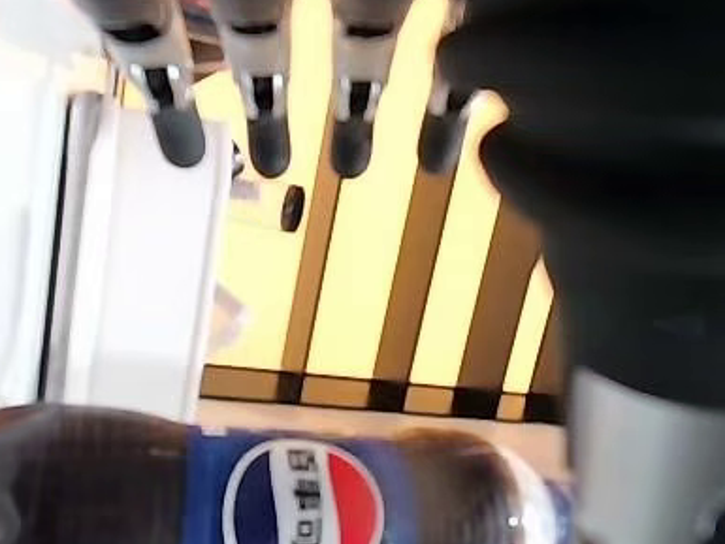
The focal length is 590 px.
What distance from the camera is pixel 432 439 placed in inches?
8.86

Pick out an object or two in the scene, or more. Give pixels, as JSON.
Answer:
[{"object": "bottle", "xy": [249, 512]}]

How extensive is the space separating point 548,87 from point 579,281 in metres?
0.023

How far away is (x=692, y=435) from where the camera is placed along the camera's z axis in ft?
0.240

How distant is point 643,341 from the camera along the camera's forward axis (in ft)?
0.232

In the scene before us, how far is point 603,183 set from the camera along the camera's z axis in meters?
0.065

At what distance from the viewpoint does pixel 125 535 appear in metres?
0.162

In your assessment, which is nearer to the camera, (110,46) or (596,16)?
(596,16)

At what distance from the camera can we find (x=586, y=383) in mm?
80

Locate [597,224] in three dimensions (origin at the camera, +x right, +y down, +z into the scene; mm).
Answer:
(25, -5, 66)

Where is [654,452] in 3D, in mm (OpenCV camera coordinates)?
(38, 24, 77)

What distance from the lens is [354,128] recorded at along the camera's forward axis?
20.0cm

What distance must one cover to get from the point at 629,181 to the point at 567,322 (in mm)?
21

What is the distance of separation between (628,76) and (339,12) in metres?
0.098

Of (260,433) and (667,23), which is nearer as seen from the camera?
(667,23)

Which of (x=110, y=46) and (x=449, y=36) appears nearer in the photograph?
(x=449, y=36)

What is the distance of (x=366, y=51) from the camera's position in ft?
0.517

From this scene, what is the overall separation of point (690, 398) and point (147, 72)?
0.474 ft
